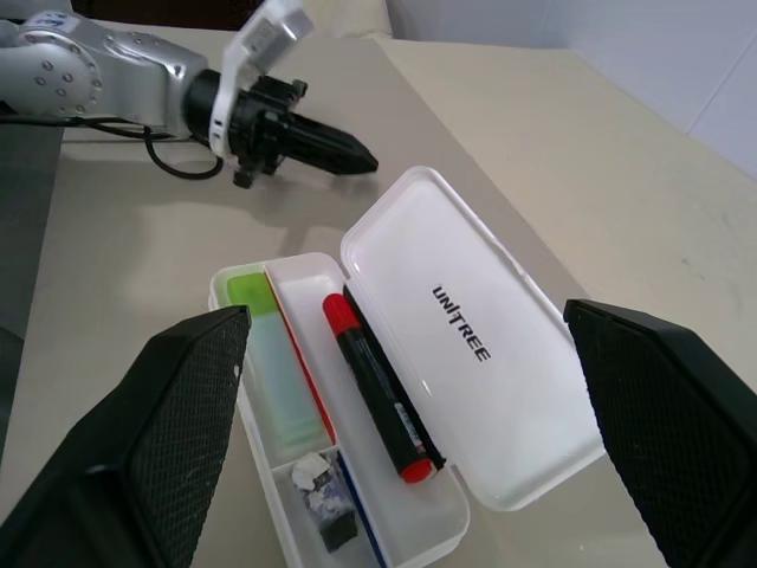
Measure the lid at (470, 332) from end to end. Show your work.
Actual size ≈ 19.7 cm
Edges: (387, 193), (560, 481)
Apparent size = sqrt((560 - 387)^2 + (481 - 193)^2) = 336 px
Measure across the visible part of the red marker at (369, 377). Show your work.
Actual size ≈ 12.2 cm
Edges: (329, 295), (421, 481)
Apparent size = sqrt((421 - 329)^2 + (481 - 295)^2) = 208 px
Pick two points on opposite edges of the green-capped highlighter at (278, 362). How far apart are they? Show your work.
Actual size ≈ 2.5 cm
Edges: (254, 370), (297, 357)
Apparent size = sqrt((297 - 254)^2 + (370 - 357)^2) = 45 px
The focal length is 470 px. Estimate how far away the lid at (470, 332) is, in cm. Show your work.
Distance from the camera = focal length * actual size / apparent size = 470 * 19.7 / 336 = 27.6 cm
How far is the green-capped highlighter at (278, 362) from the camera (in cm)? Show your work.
Distance from the camera = focal length * actual size / apparent size = 470 * 2.5 / 45 = 26.1 cm
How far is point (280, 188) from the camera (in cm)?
40.4
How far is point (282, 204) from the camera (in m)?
0.39
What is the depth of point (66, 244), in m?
0.32
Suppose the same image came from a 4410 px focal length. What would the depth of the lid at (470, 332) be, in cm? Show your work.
Distance from the camera = focal length * actual size / apparent size = 4410 * 19.7 / 336 = 258.6 cm
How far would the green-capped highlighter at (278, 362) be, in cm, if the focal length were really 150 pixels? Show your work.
Distance from the camera = focal length * actual size / apparent size = 150 * 2.5 / 45 = 8.3 cm
